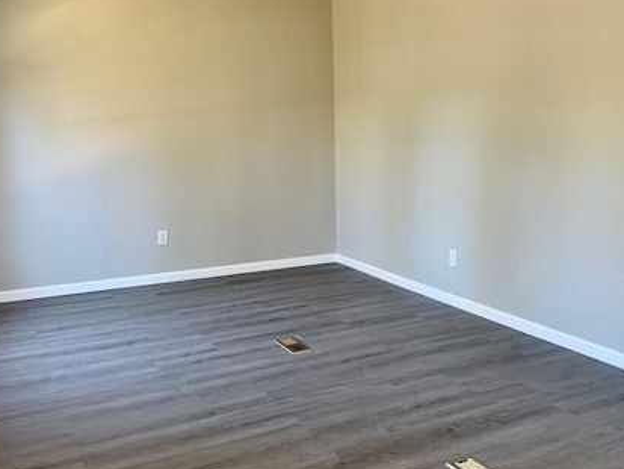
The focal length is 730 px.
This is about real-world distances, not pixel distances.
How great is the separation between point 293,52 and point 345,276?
1876mm

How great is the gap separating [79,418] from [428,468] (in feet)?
5.20

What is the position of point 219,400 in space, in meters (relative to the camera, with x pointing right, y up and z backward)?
(-0.42, -0.77, -3.48)

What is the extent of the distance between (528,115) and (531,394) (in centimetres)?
155

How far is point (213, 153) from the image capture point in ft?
19.1

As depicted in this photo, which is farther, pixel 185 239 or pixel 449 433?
pixel 185 239

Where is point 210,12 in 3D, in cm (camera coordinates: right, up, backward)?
(-79, 173, -563)

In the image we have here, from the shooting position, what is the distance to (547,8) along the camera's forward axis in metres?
3.74

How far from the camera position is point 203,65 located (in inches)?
224

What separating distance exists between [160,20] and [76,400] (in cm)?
309

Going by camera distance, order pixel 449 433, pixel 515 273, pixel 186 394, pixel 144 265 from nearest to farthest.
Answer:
pixel 449 433 < pixel 186 394 < pixel 515 273 < pixel 144 265

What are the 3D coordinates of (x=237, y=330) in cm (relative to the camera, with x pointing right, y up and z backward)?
(-45, -58, -452)

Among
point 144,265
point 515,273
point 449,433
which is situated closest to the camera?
point 449,433

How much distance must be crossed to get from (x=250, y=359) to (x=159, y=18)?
113 inches

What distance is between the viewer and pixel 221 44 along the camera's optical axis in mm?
5700

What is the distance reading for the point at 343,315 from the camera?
4.76 metres

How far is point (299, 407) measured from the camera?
3354 millimetres

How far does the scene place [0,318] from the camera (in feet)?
16.5

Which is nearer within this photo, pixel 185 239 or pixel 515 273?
pixel 515 273

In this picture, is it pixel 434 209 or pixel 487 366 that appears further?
pixel 434 209

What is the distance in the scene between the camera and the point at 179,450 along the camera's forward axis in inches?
118

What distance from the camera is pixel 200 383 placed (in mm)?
3698

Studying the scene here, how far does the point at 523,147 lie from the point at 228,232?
2.74 metres
